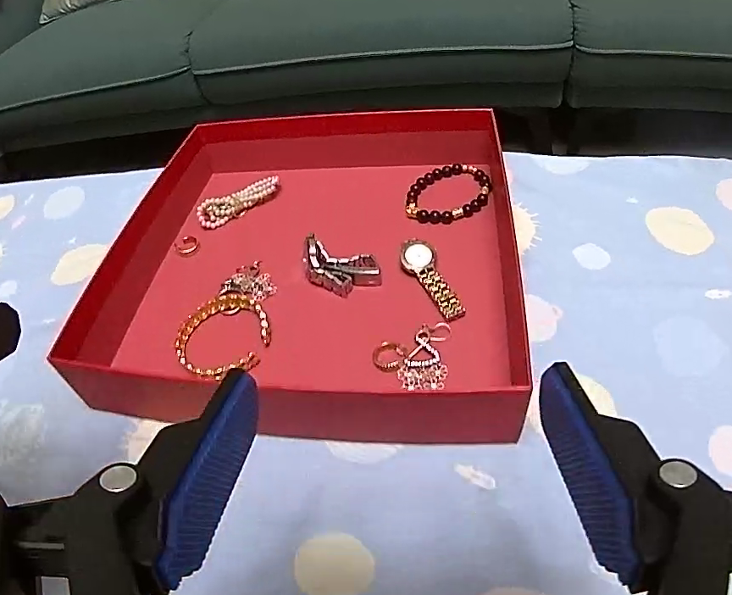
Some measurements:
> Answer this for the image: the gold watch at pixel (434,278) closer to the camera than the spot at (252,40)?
yes
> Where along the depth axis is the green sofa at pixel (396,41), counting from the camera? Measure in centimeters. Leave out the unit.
79.8
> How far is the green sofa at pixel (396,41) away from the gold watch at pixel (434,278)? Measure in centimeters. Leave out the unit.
64.2
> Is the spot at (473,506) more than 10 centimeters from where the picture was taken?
yes
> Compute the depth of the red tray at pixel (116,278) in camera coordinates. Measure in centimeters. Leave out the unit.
30.2
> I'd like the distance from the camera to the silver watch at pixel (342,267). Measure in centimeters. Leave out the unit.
31.8
